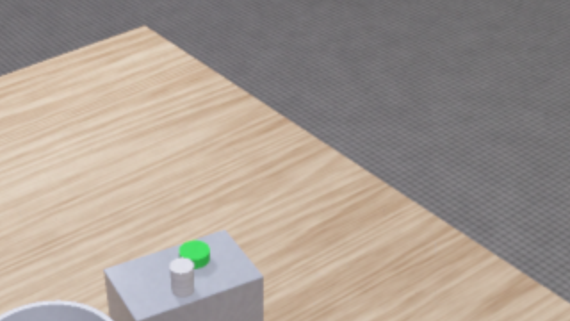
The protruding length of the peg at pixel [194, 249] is 0.9 cm.
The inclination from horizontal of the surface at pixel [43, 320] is 87°.
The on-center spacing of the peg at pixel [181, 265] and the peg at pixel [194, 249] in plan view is 3.4 cm.
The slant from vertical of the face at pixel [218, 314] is 0°.
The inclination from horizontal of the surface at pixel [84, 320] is 86°.
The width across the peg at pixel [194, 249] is 2.2 cm.
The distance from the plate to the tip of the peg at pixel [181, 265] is 2.2 cm.
